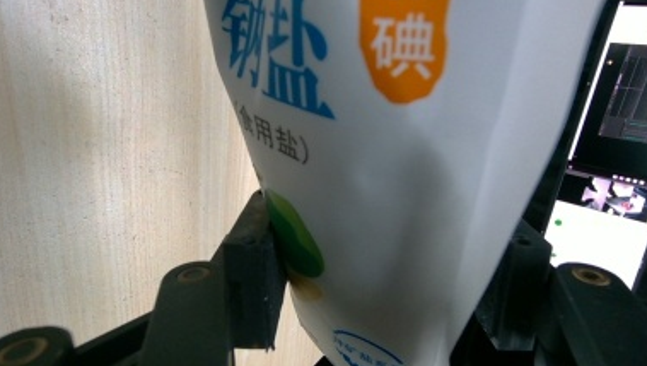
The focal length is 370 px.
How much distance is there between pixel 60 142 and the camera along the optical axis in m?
0.152

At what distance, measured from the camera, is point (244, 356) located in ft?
0.978

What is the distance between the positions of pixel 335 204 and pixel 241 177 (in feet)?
0.613

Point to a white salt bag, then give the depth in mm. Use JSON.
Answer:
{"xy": [403, 154], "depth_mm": 56}

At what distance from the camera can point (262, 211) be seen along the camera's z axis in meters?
0.090

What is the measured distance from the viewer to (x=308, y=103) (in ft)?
0.193

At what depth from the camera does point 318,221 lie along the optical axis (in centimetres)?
7.0

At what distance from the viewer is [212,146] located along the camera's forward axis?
21.7 cm

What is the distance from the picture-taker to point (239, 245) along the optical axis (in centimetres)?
7.4

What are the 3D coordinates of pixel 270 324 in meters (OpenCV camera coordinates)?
(-0.011, 0.030, 0.078)

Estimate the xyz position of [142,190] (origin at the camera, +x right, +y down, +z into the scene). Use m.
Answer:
(-0.090, 0.004, 0.187)

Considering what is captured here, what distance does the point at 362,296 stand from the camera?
0.244ft

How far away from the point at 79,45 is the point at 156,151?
2.22 inches

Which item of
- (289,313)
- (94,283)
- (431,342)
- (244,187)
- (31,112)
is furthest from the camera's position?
(289,313)

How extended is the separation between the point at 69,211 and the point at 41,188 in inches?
0.57

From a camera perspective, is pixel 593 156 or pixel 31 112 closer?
pixel 31 112

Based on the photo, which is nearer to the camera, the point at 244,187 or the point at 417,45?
the point at 417,45

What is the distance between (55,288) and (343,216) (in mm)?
159
